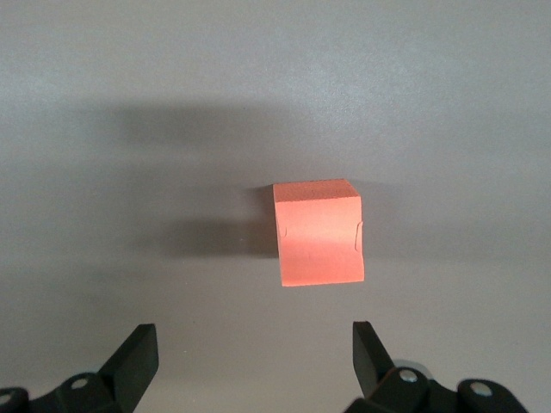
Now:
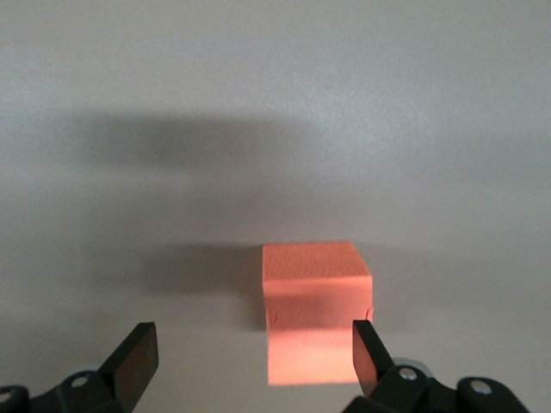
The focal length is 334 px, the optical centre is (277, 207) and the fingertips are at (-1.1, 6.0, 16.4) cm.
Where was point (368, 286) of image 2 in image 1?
[358, 204]
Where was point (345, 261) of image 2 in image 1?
[340, 189]
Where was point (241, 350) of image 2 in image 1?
[258, 274]
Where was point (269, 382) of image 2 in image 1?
[283, 285]
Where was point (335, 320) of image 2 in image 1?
[334, 233]
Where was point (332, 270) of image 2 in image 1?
[330, 195]
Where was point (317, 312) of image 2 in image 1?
[319, 227]
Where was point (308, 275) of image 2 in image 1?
[311, 198]
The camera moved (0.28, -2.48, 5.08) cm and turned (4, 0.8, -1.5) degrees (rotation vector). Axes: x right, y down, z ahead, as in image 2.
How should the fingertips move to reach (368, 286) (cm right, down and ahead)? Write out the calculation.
Same point in image 1: (358, 204)
Lens distortion: small
With the camera's turn undone = (358, 204) rotated by (-4, -0.8, 1.5) degrees = (353, 229)
Disparity in y = 229 - 286 = -57 px
Pixels from centre = 229 - 207 = 22 px
Depth = (focal length · move down - pixels from centre · move ahead) / disparity = (334 · (-2.48) - 22 · 5.08) / (-57) = (-828.32 - 111.76) / (-57) = -940.08 / (-57) = 16.5 cm
Right of the camera = (x - centre x) · depth / focal length = (368 - 277) · 16.5 / 334 = 4.5 cm
Down from the camera = (y - centre y) · depth / focal length = (286 - 207) · 16.5 / 334 = 3.9 cm
Offset = (right, down, depth) - fingertips = (4.5, 3.9, 16.5) - (-1.1, 6.0, 16.4) = (5.6, -2.1, 0.1) cm
Between the fingers? no
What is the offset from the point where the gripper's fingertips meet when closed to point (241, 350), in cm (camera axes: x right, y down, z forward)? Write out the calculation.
Same point in image 1: (258, 274)
Lens distortion: small
With the camera's turn undone = (258, 274) rotated by (-4, -0.8, 1.5) degrees = (251, 298)
Disparity in y = 298 - 350 = -52 px
Pixels from centre = 298 - 207 = 91 px
Depth = (focal length · move down - pixels from centre · move ahead) / disparity = (334 · (-2.48) - 91 · 5.08) / (-52) = (-828.32 - 462.28) / (-52) = -1290.6 / (-52) = 24.8 cm
Right of the camera = (x - centre x) · depth / focal length = (241 - 277) · 24.8 / 334 = -2.7 cm
Down from the camera = (y - centre y) · depth / focal length = (350 - 207) · 24.8 / 334 = 10.6 cm
Offset = (right, down, depth) - fingertips = (-2.7, 10.6, 24.8) - (-1.1, 6.0, 16.4) = (-1.6, 4.6, 8.4) cm
Between the fingers? no
